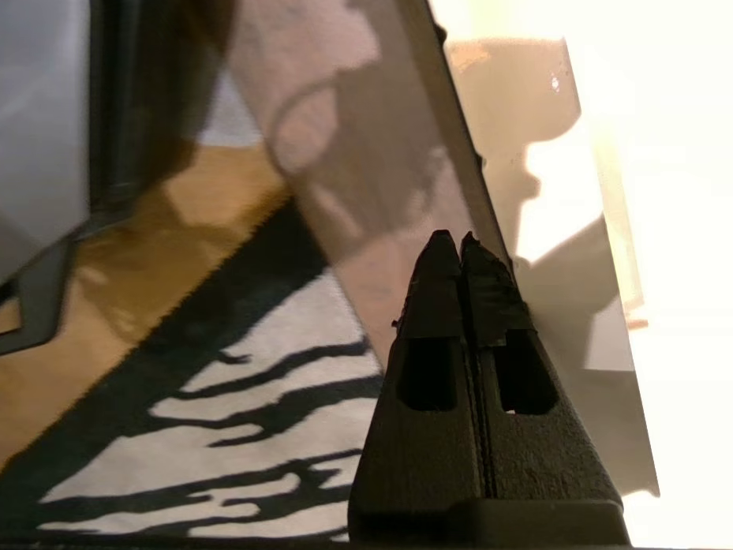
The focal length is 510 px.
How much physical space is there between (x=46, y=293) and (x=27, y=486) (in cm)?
44.7

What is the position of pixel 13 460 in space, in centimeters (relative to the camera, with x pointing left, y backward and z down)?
(48.5, -74.1, 25.6)

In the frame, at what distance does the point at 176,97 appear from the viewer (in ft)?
1.607

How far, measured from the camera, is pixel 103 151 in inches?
15.39

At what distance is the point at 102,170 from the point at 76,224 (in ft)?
0.176

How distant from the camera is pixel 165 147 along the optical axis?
20.29 inches

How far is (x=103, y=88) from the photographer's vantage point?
357 millimetres

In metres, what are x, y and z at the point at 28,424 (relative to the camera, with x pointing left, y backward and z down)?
(0.446, -0.713, 0.200)

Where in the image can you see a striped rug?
(218, 435)

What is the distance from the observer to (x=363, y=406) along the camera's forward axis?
0.662 meters

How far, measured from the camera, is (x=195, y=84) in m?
0.483

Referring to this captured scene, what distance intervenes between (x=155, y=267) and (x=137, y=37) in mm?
284

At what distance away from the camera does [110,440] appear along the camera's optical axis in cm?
71.6

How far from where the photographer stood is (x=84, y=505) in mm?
783
